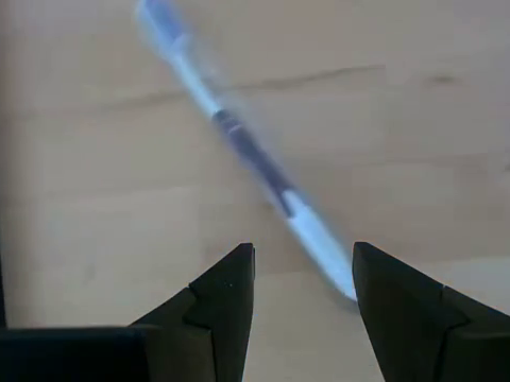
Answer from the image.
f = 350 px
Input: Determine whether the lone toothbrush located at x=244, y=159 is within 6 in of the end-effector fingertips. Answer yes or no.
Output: Yes
